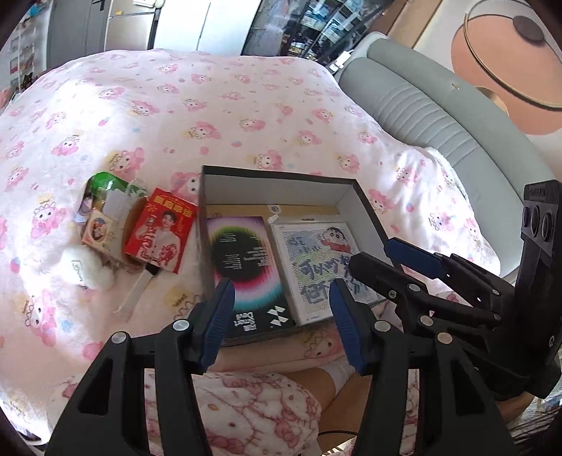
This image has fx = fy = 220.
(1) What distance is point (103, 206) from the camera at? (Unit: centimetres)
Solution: approx. 24.9 centimetres
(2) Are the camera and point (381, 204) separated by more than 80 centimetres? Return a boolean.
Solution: false
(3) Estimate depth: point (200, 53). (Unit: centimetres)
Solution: approx. 81.6 centimetres
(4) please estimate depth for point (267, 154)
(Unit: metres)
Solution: approx. 0.527 metres
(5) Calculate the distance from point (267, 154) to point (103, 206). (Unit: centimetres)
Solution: approx. 39.1 centimetres
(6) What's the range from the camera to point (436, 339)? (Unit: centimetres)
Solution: approx. 6.4 centimetres
